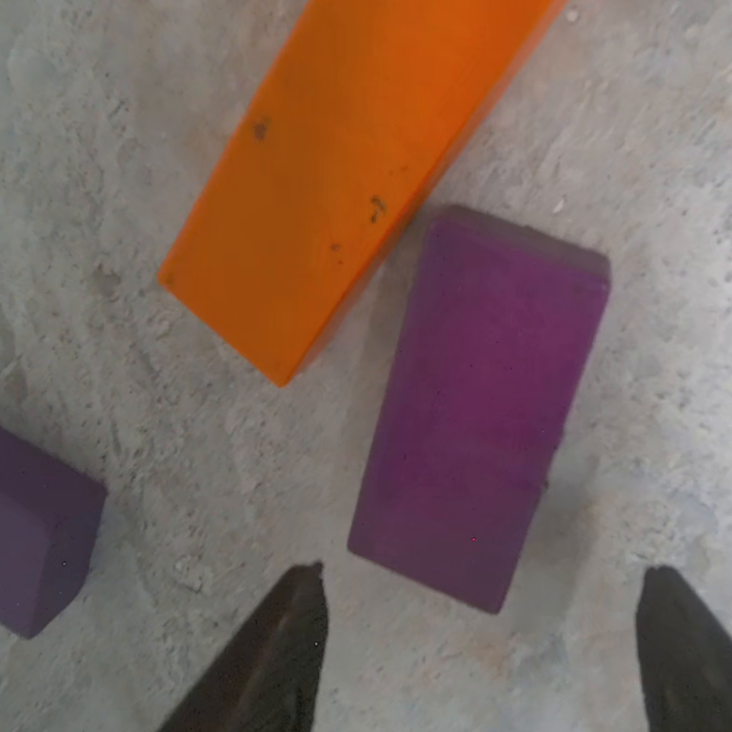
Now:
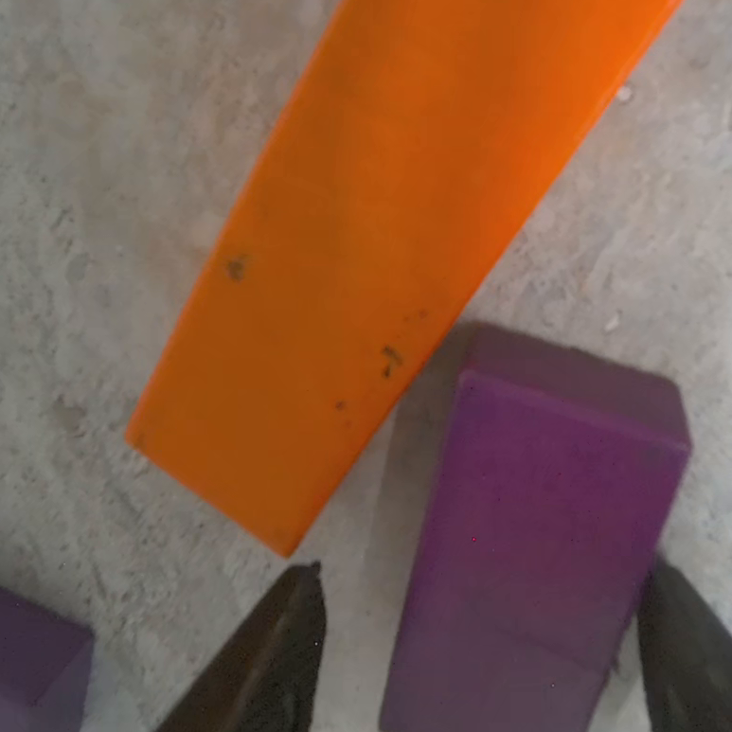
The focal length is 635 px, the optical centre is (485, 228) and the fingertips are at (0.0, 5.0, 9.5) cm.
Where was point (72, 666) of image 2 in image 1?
[86, 514]
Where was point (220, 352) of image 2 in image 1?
[242, 201]
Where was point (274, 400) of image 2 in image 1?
[282, 244]
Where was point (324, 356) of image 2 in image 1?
[324, 206]
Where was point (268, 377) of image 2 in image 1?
[279, 224]
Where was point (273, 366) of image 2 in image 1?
[283, 214]
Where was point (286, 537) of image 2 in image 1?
[284, 367]
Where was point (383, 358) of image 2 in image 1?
[371, 206]
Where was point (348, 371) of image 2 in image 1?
[343, 217]
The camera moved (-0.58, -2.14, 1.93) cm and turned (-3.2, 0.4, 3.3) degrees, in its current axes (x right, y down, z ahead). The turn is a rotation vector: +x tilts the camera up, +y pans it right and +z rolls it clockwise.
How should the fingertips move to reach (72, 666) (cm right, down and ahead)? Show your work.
Same point in image 1: (86, 514)
Lens distortion: small
With the camera's turn undone = (86, 514) rotated by (3.2, -0.4, -3.3) degrees = (105, 495)
Parallax in y = 495 - 666 = -171 px
Pixels from centre = 495 - 228 = 267 px
Depth = (focal length * move down - pixels from centre * move ahead) / parallax = (635 * (-2.14) - 267 * 1.93) / (-171) = (-1358.9 - 515.31) / (-171) = -1874.21 / (-171) = 11.0 cm
Right of the camera ≈ -7.2 cm
Down from the camera ≈ 7.1 cm
Offset = (right, down, depth) - fingertips = (-7.2, 7.1, 11.0) - (0.0, 5.0, 9.5) = (-7.2, 2.1, 1.5) cm
Would the fingertips close on that exact spot? no
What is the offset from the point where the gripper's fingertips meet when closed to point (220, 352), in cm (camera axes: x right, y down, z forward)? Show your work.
Same point in image 1: (242, 201)
Lens distortion: small
With the camera's turn undone = (242, 201) rotated by (3.2, -0.4, -3.3) degrees = (234, 180)
Parallax in y = 180 - 352 = -172 px
Pixels from centre = 180 - 228 = -48 px
Depth = (focal length * move down - pixels from centre * move ahead) / parallax = (635 * (-2.14) - (-48) * 1.93) / (-172) = (-1358.9 - (-92.64)) / (-172) = -1266.26 / (-172) = 7.4 cm
Right of the camera = (x - centre x) * depth / focal length = (220 - 485) * 7.4 / 635 = -3.1 cm
Down from the camera = (y - centre y) * depth / focal length = (352 - 228) * 7.4 / 635 = 1.4 cm
Offset = (right, down, depth) - fingertips = (-3.1, 1.4, 7.4) - (0.0, 5.0, 9.5) = (-3.1, -3.6, -2.1) cm
Would the fingertips close on that exact spot? no
